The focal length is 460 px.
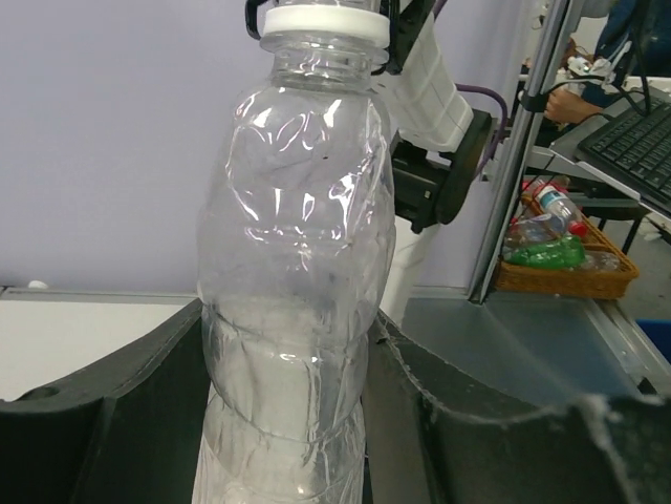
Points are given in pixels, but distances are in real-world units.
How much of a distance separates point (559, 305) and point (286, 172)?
979mm

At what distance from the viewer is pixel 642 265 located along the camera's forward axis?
249.3 centimetres

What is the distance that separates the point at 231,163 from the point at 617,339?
3.171 feet

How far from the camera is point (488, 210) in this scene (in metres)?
0.871

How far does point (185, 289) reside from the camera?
3.110ft

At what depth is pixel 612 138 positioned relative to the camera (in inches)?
24.31

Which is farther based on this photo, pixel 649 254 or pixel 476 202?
pixel 649 254

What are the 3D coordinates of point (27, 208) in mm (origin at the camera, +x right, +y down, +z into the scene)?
(-595, -84, 829)

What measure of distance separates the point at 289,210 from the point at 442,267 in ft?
2.872

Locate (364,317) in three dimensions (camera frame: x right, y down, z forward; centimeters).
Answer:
(0.7, 1.6, 11.0)

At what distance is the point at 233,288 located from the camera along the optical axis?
10.2 centimetres

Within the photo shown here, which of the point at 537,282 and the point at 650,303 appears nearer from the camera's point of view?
the point at 537,282

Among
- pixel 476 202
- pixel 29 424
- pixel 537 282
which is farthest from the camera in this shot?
pixel 537 282

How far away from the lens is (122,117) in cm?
74.2

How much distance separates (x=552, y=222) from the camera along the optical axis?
1.052 m

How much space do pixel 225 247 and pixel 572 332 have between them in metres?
0.934

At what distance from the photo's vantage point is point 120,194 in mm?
822

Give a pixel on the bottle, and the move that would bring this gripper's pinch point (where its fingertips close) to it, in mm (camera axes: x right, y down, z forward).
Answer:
(295,273), offset (8, -14, -50)
